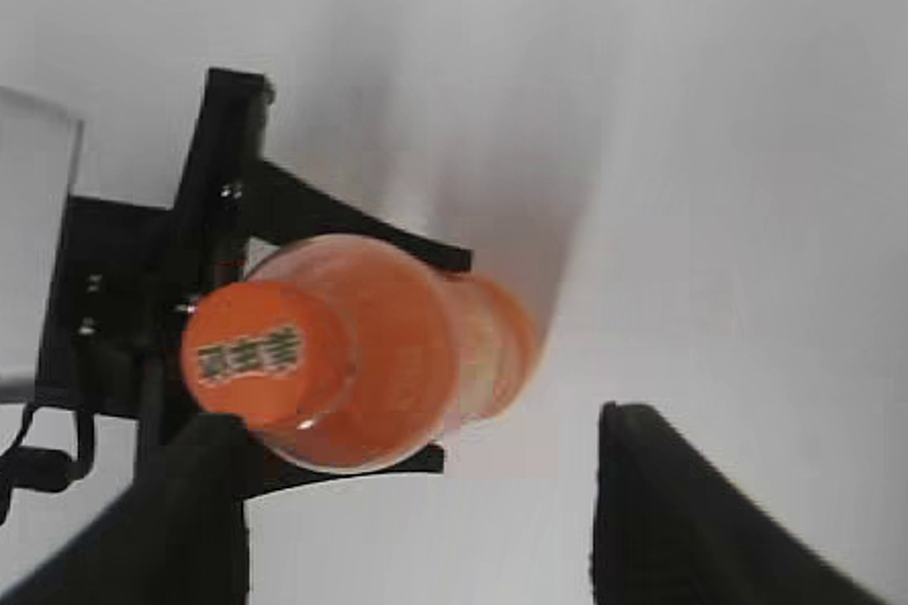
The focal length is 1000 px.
Is the cap @ column 266, row 350 neither right of the centre nor in the exact middle of the photo?
Answer:
yes
If I push the cap @ column 266, row 350 from its right side, will it move away from the centre or toward the centre of the photo?
Answer:
away from the centre
